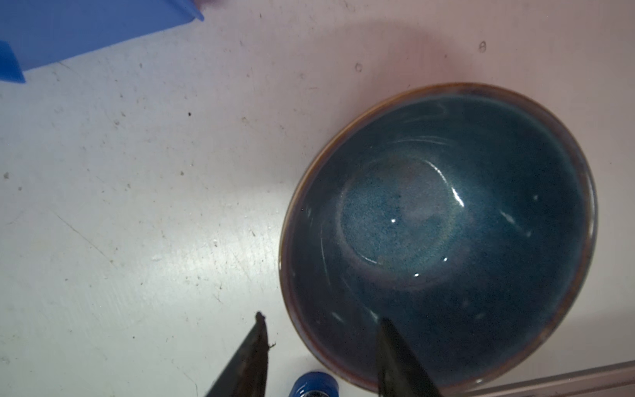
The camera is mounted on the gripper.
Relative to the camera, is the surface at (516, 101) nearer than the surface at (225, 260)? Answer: yes
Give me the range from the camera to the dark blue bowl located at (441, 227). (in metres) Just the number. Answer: 0.176
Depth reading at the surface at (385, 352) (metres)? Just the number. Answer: 0.091
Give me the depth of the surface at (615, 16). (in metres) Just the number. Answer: 0.150
